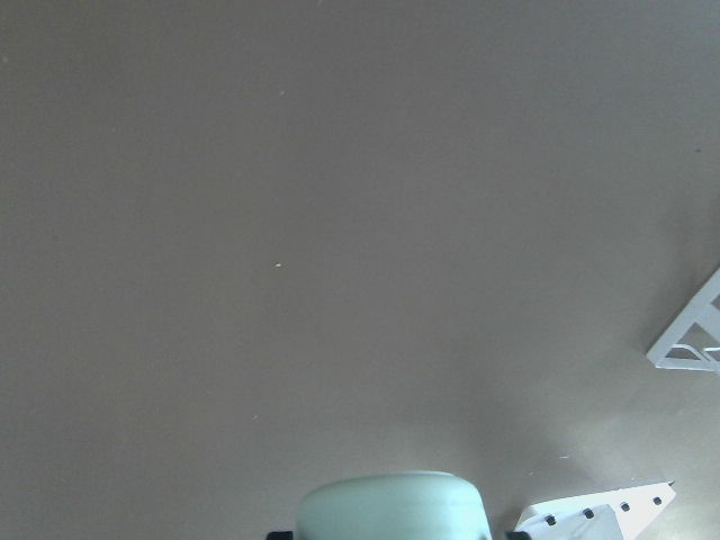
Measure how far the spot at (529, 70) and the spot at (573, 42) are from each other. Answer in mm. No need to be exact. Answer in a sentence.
That's roughly 28 millimeters.
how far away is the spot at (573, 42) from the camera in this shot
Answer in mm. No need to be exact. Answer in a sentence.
I'd estimate 284 millimeters.
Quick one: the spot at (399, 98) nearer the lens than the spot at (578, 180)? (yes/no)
Yes.
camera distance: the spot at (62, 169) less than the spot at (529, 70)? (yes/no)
Yes.
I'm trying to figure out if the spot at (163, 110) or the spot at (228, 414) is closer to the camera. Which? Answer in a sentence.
The spot at (163, 110) is nearer.
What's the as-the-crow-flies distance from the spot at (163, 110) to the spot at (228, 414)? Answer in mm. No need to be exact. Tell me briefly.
About 218 millimeters.
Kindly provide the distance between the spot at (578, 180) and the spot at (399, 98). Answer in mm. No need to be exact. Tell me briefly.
Just about 145 millimeters.
